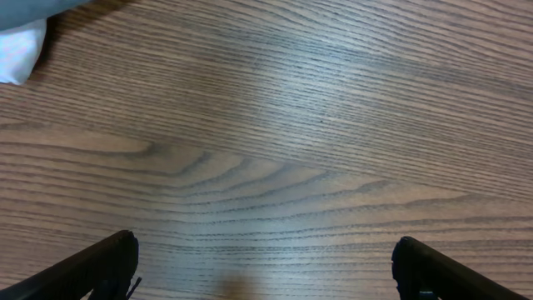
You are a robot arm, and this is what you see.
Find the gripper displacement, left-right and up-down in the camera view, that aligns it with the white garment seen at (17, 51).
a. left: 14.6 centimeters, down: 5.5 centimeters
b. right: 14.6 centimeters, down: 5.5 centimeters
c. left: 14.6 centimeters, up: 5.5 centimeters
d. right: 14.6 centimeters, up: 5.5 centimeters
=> c.
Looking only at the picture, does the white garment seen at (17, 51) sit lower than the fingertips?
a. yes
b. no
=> b.
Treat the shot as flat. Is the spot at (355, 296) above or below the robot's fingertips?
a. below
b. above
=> a.
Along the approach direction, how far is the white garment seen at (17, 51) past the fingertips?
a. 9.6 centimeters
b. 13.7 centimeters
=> a.
